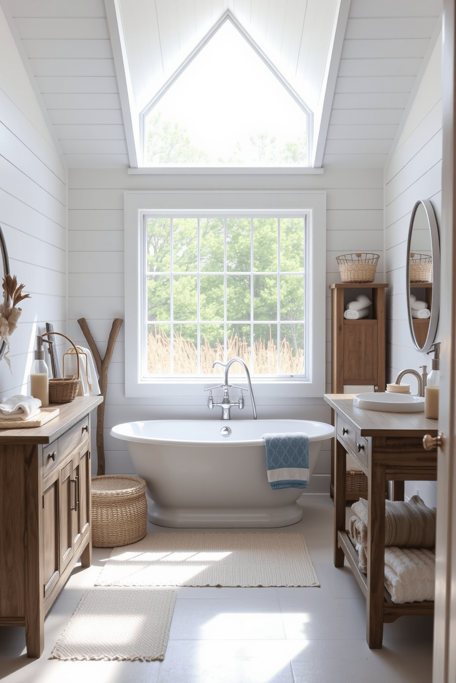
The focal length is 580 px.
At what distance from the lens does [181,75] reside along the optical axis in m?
4.29

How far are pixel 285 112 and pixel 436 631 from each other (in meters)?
3.83

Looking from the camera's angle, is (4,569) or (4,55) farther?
(4,55)

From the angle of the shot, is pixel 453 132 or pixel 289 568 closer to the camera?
pixel 453 132

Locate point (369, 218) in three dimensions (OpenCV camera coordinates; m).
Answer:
(1.08, -0.94, 4.40)

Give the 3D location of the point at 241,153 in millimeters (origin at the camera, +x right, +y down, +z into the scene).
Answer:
(100, -1433, 4414)

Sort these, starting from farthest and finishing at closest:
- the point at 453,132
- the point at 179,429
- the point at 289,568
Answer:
1. the point at 179,429
2. the point at 289,568
3. the point at 453,132

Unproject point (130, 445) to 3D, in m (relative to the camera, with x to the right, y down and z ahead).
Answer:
(-0.61, 0.66, 3.64)

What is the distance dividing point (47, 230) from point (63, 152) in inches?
28.7

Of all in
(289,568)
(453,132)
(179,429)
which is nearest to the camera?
(453,132)

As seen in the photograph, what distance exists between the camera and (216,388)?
4.40m

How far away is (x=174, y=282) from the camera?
178 inches

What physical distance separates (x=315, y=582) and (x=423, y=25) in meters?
3.08

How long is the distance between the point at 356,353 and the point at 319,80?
6.26ft

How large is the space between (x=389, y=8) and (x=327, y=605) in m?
3.14

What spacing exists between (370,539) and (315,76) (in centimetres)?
309

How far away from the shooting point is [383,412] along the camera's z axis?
8.44 feet

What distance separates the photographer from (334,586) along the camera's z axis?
2.85m

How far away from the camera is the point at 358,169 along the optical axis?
438 cm

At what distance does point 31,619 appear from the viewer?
220 cm

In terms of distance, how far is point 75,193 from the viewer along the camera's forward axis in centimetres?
437

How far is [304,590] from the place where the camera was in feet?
9.19

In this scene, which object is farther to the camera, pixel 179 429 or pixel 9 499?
pixel 179 429
